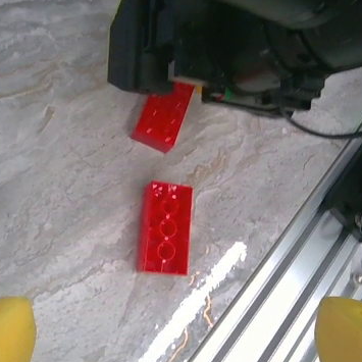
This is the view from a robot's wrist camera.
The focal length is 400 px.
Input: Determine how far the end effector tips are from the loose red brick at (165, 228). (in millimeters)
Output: About 189 mm straight-line.
